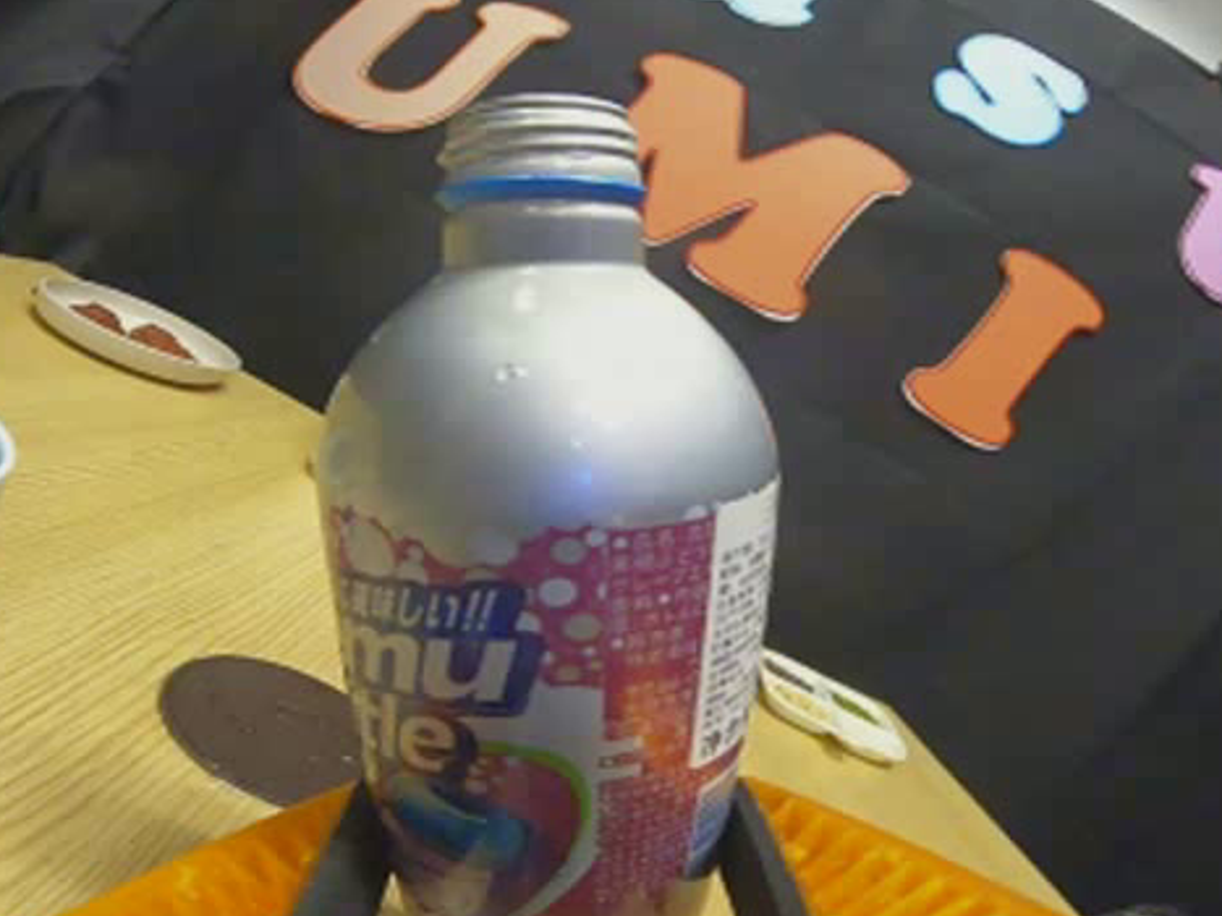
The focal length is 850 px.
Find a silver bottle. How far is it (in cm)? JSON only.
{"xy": [548, 566], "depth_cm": 9.9}
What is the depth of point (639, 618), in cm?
10.2
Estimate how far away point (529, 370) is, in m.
0.099
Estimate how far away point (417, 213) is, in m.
0.880
